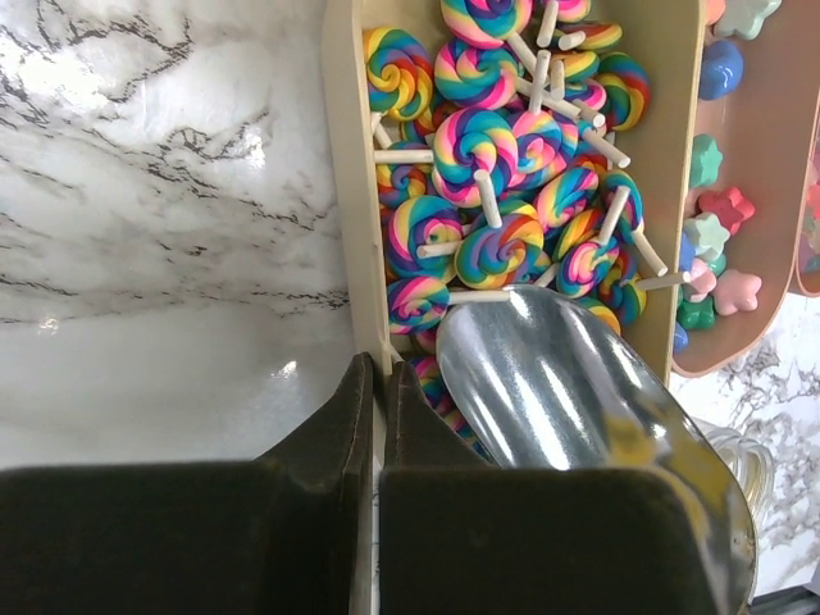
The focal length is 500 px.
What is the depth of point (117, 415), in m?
0.138
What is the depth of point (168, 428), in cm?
14.7
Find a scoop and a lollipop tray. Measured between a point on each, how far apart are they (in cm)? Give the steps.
Scoop: at (554, 391), depth ≈ 14.7 cm
Lollipop tray: at (661, 31), depth ≈ 15.1 cm
Difference across the image ≈ 11.4 cm
Depth difference = 15.1 - 14.7 = 0.4 cm
Total distance = √(difference across the image² + depth difference²) = √(11.4² + 0.4²) = 11.4 cm
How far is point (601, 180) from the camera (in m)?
0.163
